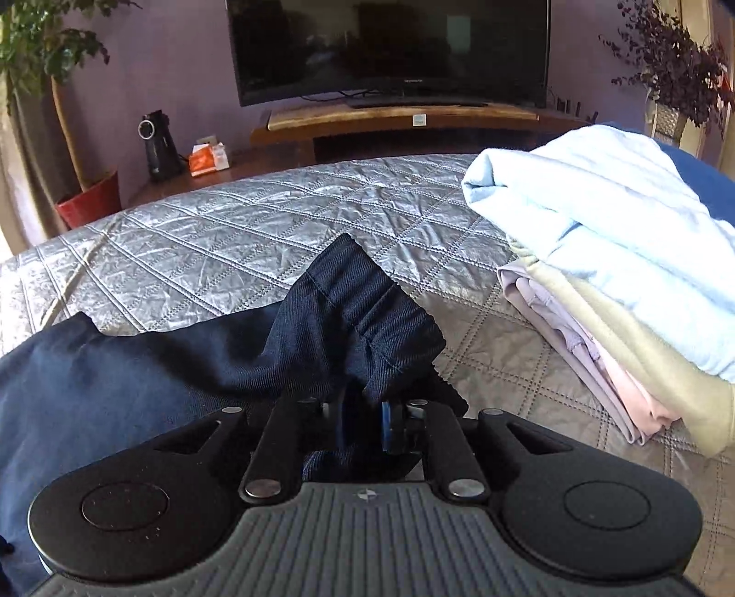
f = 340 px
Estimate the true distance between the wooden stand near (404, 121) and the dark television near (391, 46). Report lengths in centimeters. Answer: About 27.7cm.
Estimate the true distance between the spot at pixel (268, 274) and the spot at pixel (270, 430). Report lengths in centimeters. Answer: About 19.7cm.
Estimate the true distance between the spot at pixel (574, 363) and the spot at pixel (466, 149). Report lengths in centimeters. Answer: About 94.5cm.
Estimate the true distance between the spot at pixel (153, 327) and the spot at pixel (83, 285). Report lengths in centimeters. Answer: About 16.1cm.
